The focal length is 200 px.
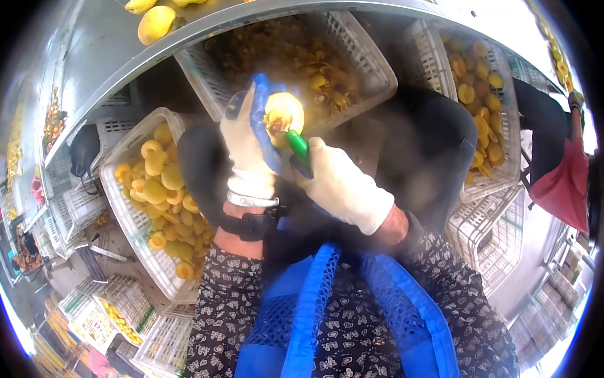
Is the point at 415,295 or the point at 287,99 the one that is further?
the point at 287,99

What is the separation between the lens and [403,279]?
166 mm

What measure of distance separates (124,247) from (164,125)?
2.812ft

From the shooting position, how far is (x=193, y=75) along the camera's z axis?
331 mm

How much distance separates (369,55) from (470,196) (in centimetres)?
43.1

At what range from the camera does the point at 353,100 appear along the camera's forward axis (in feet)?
1.610

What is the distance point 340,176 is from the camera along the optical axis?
0.214 m

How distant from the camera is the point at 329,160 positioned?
218 mm

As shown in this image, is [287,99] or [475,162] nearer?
[287,99]

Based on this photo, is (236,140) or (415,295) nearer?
(415,295)

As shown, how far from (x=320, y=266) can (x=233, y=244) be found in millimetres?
108

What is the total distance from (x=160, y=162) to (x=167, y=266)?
0.412m

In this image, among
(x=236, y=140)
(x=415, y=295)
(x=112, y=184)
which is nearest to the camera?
(x=415, y=295)

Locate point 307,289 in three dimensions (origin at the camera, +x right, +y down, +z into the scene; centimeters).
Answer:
(0.5, 9.4, 17.3)

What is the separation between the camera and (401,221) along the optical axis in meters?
0.212

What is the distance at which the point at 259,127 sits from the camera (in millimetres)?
201

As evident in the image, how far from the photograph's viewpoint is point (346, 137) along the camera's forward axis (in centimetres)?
63.2

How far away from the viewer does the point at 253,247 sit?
252mm

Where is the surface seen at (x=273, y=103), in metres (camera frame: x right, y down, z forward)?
(-0.032, -0.101, 0.222)

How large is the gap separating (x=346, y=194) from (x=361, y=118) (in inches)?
18.78

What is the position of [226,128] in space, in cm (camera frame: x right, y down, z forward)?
(-8.7, -7.2, 21.6)

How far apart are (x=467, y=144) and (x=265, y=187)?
0.898ft

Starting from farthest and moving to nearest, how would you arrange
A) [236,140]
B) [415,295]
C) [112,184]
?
[112,184], [236,140], [415,295]
